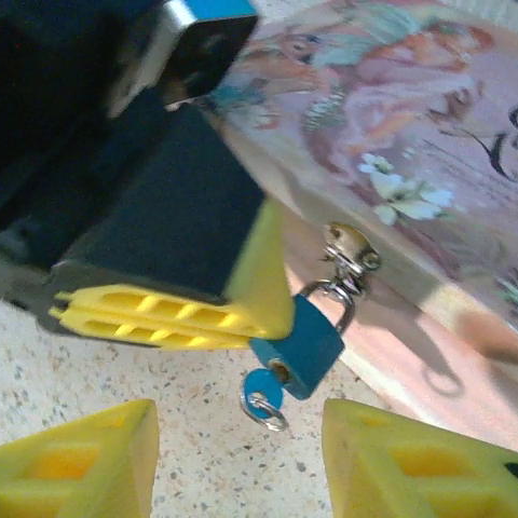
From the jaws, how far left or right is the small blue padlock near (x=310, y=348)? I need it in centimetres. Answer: About 2.1 cm to the right, I think.
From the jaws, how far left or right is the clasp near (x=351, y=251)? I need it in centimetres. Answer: About 3.9 cm to the right, I think.
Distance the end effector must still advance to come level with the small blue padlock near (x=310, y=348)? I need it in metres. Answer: About 0.035 m.
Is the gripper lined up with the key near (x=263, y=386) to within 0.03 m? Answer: yes
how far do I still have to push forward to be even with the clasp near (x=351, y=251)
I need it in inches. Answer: Close to 2.5 in.
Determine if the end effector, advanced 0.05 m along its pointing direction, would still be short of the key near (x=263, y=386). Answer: no
